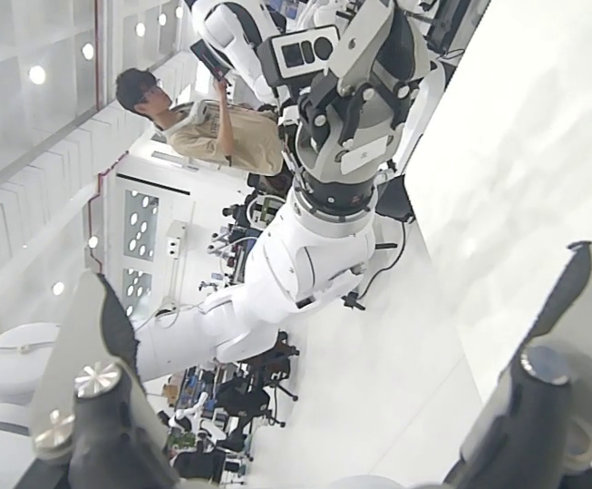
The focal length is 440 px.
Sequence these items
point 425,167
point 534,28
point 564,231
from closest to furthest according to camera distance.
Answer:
point 564,231 < point 534,28 < point 425,167

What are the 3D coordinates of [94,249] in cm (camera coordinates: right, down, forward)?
(-261.0, 6.3, 568.6)

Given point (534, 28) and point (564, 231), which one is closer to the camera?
point (564, 231)

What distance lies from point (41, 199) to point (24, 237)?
1.506ft

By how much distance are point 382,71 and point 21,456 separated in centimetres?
47.5

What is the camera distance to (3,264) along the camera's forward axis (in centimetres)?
460.7

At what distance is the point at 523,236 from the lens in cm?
31.6

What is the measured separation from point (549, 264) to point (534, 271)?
0.014 m

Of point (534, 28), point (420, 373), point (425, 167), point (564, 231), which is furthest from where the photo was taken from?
point (420, 373)

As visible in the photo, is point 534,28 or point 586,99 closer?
point 586,99

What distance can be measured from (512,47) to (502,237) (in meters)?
0.205

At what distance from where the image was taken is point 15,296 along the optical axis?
15.976 feet

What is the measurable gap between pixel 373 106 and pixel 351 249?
142 millimetres

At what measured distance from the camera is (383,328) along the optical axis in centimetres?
230.1

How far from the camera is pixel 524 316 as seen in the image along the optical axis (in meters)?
0.291

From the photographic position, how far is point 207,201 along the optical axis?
532.8cm

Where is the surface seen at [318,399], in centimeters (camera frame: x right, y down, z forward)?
(22.7, 121.5, 321.1)

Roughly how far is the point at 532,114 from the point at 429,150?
201 millimetres

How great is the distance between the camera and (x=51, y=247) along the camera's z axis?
5245mm

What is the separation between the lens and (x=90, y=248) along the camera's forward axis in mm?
5686

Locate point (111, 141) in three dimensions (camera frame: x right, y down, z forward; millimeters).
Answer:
(-2289, -1332, 5447)

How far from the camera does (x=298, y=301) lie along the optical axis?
0.418 meters
